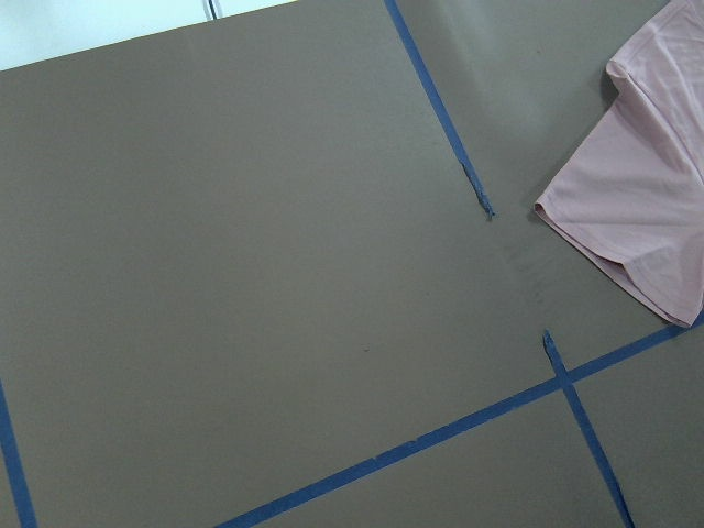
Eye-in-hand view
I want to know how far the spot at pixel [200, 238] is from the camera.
40.5 cm
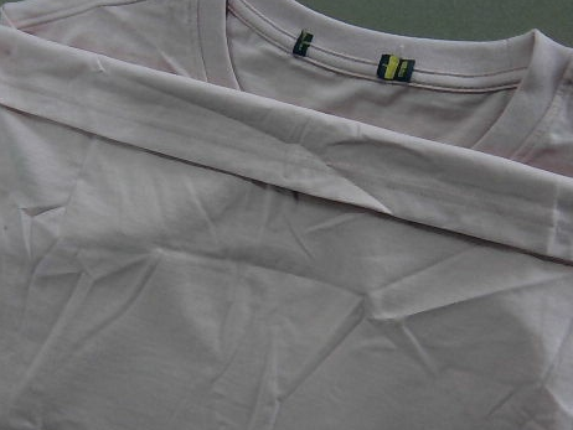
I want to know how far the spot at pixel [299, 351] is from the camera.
29.6 cm
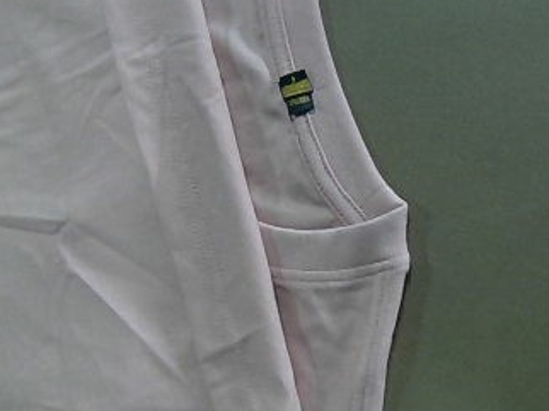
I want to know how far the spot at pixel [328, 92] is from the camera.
31.5 cm
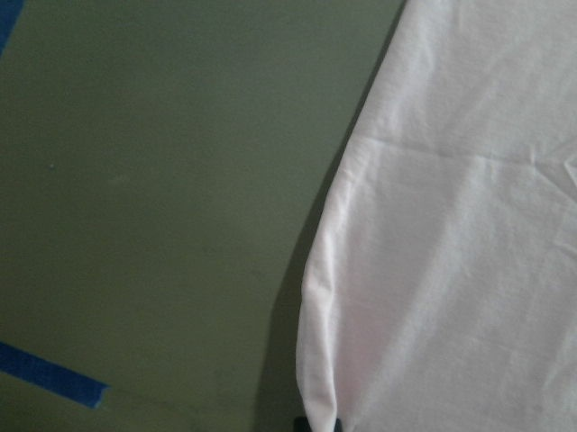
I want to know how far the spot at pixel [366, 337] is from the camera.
16.6 cm
